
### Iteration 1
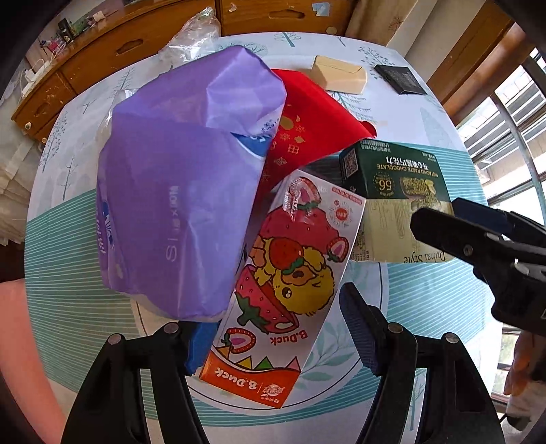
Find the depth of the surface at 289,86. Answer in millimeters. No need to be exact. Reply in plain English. The camera is separated from the surface at 289,86 by 125 mm.
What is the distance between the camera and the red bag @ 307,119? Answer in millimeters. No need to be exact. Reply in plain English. Relative to the camera, the red bag @ 307,119 sits at a depth of 123 mm.

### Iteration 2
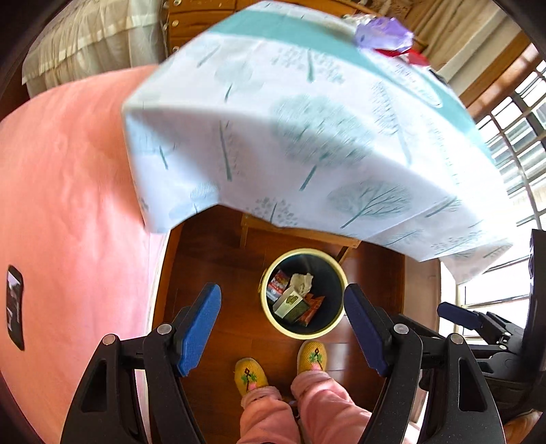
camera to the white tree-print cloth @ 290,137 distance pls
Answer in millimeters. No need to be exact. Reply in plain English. The white tree-print cloth @ 290,137 lies at roughly 151 mm from the camera.
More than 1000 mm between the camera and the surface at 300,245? no
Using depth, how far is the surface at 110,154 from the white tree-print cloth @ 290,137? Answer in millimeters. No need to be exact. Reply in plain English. The 3D distance between the surface at 110,154 and the white tree-print cloth @ 290,137 comes to 294 mm.

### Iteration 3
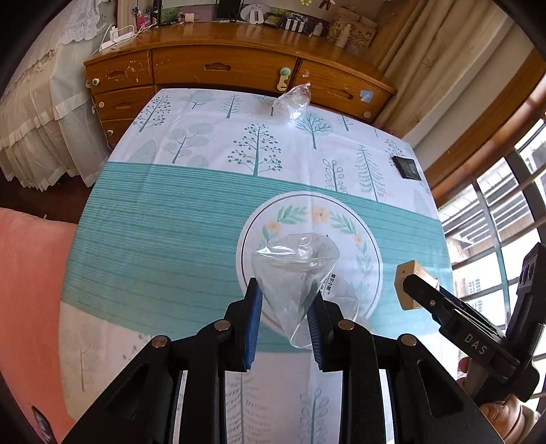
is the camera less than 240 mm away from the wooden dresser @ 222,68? no
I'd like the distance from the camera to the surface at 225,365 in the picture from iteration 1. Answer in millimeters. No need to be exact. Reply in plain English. In camera coordinates, the surface at 225,365 in the picture from iteration 1 has a depth of 94 mm.
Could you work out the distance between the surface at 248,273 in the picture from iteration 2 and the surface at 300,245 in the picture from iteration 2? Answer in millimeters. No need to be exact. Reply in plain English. The distance separating the surface at 248,273 in the picture from iteration 2 and the surface at 300,245 in the picture from iteration 2 is roughly 228 mm.
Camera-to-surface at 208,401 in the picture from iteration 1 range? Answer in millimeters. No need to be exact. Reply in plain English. Measured from the camera, the surface at 208,401 in the picture from iteration 1 is 121 mm away.
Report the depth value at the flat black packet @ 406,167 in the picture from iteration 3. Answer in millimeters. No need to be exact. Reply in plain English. The estimated depth of the flat black packet @ 406,167 in the picture from iteration 3 from the camera is 393 mm.
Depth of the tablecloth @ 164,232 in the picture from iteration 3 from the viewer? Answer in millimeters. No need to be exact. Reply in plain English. From the lens, the tablecloth @ 164,232 in the picture from iteration 3 is about 228 mm away.
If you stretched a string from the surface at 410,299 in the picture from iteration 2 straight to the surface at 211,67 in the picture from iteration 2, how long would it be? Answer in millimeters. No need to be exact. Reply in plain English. Measured in 3D, the distance from the surface at 410,299 in the picture from iteration 2 to the surface at 211,67 in the picture from iteration 2 is 953 mm.
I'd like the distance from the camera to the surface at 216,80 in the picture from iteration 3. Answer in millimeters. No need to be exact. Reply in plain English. The surface at 216,80 in the picture from iteration 3 lies at roughly 536 mm from the camera.
